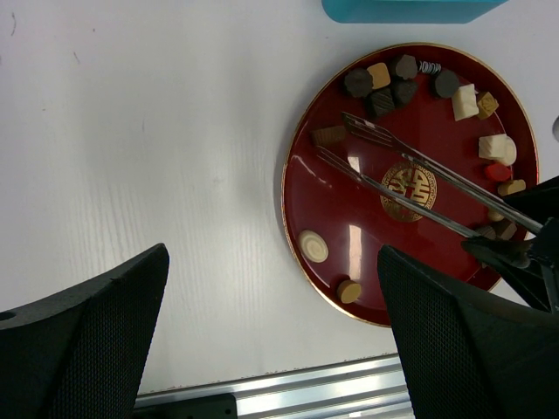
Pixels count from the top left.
Question: Would the hand remain short of the gold emblem @ (406, 178) following a 10 cm forward move along its axis? Answer in JSON.
Answer: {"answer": true}

Question: How far the fingers are from the plate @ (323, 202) (centimetres)? Answer in JSON.
Answer: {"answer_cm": 22.2}

Question: How far should the hand move laterally to line up with the chocolate @ (358, 82) (centimetres)? Answer in JSON. Use signs: + is right.
Answer: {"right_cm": 8.2}

Question: Which way should the end effector shift to line up with the gold emblem @ (406, 178), left or right? Answer in JSON.
Answer: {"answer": "right"}

